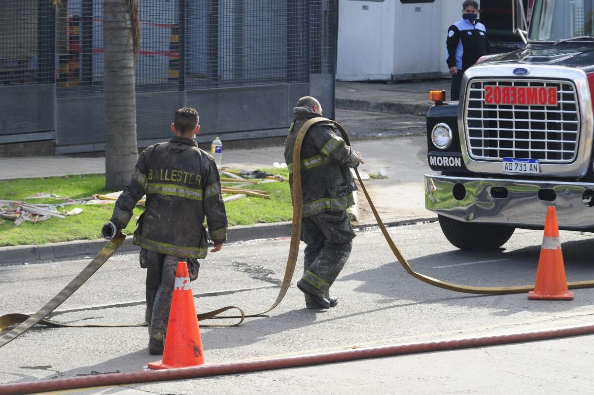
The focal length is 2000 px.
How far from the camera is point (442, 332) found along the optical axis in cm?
1407

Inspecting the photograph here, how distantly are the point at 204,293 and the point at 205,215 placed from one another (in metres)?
3.22

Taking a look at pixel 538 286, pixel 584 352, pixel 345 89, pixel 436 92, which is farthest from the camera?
pixel 345 89

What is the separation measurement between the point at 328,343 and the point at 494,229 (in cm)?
715

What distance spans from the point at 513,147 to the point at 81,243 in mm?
4732

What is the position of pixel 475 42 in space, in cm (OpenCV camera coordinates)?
(287, -250, 3215)

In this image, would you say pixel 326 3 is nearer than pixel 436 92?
No

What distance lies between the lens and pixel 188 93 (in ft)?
106

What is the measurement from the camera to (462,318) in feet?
48.9

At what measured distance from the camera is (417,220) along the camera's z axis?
24434 mm

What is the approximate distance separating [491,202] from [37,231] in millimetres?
5121

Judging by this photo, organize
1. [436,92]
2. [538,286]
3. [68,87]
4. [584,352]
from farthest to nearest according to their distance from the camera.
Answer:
1. [68,87]
2. [436,92]
3. [538,286]
4. [584,352]

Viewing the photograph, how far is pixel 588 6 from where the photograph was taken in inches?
796

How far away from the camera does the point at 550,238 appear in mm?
16104

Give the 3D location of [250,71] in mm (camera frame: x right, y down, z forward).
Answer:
(-781, -2128, 33724)

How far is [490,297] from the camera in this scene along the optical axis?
644 inches

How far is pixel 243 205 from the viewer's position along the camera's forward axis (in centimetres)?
2385

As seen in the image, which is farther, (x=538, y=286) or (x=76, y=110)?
(x=76, y=110)

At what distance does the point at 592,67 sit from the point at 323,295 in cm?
369

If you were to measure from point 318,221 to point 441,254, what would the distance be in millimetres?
4847

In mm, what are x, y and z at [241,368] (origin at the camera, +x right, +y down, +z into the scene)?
(-334, 1032, 12101)

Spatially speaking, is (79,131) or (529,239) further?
(79,131)

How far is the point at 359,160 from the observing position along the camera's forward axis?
15.7 meters
